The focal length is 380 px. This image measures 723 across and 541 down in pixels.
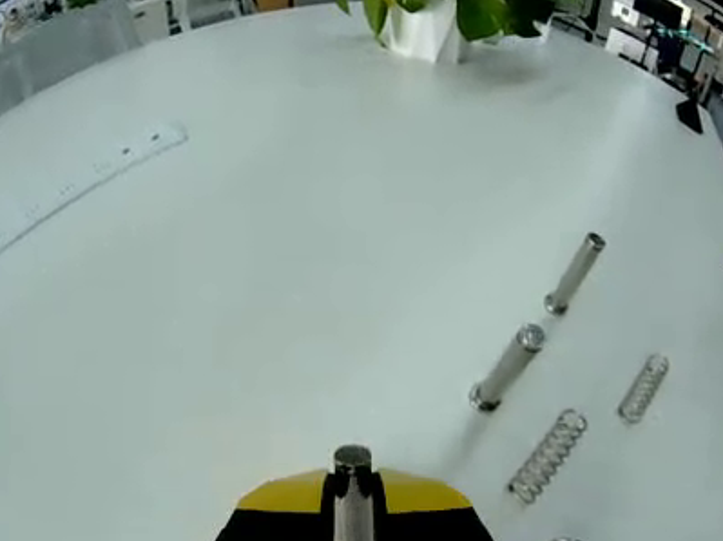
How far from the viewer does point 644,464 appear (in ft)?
0.487

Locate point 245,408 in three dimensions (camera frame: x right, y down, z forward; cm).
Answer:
(-5.4, 6.4, 16.6)

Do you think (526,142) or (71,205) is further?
(526,142)

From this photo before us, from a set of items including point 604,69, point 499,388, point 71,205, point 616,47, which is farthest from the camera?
point 616,47

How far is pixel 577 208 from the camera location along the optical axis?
296 millimetres

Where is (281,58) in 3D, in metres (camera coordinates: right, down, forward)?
(-0.120, -0.336, 0.530)

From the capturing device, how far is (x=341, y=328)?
0.200 metres

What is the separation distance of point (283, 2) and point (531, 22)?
13.427ft

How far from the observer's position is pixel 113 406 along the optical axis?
0.158 meters

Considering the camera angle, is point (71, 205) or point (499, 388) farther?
point (71, 205)

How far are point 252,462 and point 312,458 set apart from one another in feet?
0.088

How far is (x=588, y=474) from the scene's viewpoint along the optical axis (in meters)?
0.147

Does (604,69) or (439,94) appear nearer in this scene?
(439,94)

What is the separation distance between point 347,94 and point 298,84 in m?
0.073

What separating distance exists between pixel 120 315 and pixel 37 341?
0.068 metres

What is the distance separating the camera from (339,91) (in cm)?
42.7

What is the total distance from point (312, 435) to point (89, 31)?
972 millimetres

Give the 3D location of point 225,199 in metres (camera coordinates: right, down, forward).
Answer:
(-0.100, -0.054, 0.271)

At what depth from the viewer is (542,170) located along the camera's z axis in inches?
13.12

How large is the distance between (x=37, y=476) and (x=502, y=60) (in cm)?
84.6

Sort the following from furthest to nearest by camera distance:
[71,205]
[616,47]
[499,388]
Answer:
[616,47]
[71,205]
[499,388]

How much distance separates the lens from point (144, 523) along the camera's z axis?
12.1 centimetres

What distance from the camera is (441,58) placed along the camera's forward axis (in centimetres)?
54.3
